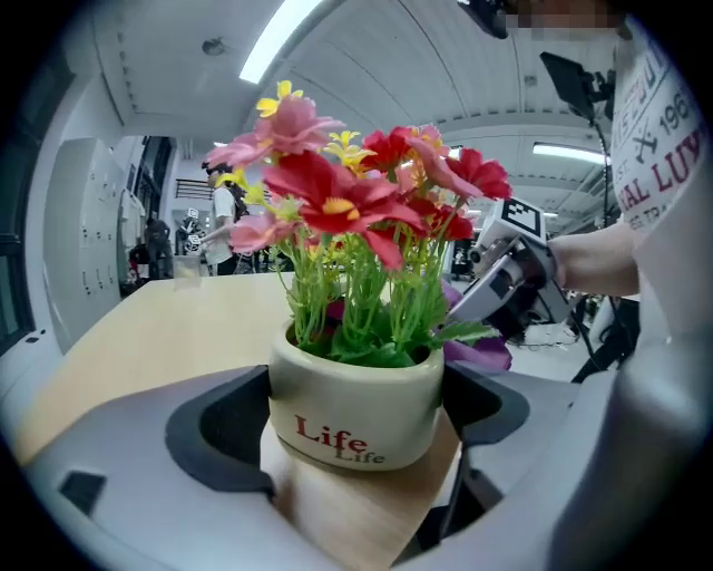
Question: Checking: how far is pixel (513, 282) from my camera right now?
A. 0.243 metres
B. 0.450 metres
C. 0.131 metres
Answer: C.

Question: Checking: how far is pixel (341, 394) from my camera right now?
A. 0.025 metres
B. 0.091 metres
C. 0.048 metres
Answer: B.

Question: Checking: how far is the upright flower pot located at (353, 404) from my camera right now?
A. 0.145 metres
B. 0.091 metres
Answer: B.

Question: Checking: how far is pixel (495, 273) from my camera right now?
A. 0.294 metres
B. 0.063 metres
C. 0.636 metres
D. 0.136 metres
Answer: D.

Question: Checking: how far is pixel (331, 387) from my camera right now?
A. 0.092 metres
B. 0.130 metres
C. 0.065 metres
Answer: A.

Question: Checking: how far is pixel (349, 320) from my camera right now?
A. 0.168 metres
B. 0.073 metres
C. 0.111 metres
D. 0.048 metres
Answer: C.

